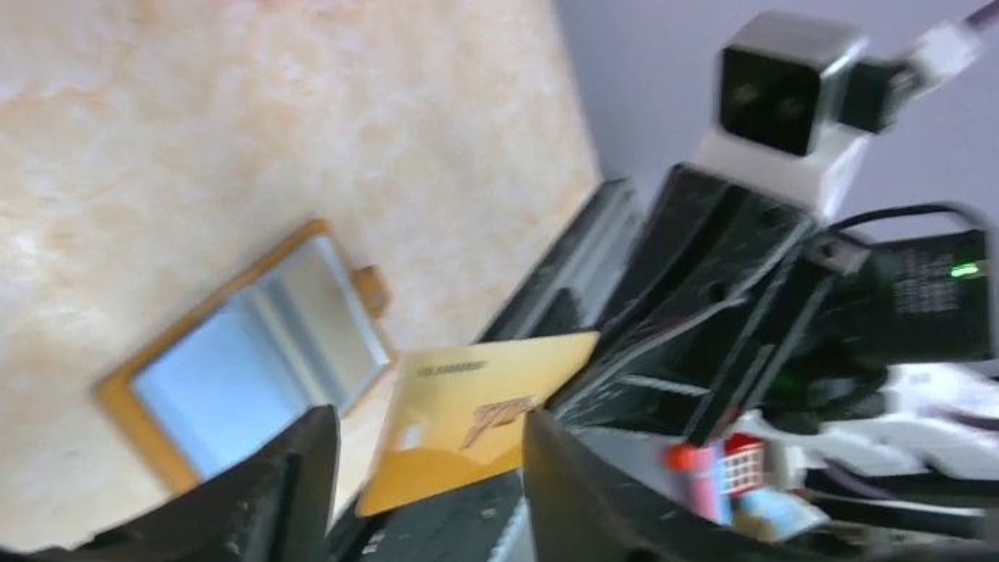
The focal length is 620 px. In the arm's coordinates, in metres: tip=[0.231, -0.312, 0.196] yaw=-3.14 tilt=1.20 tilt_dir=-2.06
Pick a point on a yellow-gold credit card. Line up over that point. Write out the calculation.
Yellow-gold credit card: pixel (467, 391)
Where the gripper would land: (103, 415)
Gap right in the image ≈ 0.029 m
Gap up in the image ≈ 0.009 m
Image right, in the arm's axes = (cos(yaw), sin(yaw)) = (cos(-3.14), sin(-3.14)) = (-1.000, -0.002)
Image up, in the arm's axes = (-sin(yaw), cos(yaw)) = (0.002, -1.000)
Move = gap right × image right + gap up × image up = 0.029 × (-1.000, -0.002) + 0.009 × (0.002, -1.000) = (-0.029, -0.009) m
Goal = tip + move = (0.231, -0.312) + (-0.029, -0.009) = (0.202, -0.321) m
Length of the move = √((-0.029)² + (-0.009)²) = 0.030 m
Lined up before the move (within 0.02 m)? 0.030 ≥ 0.02, so no
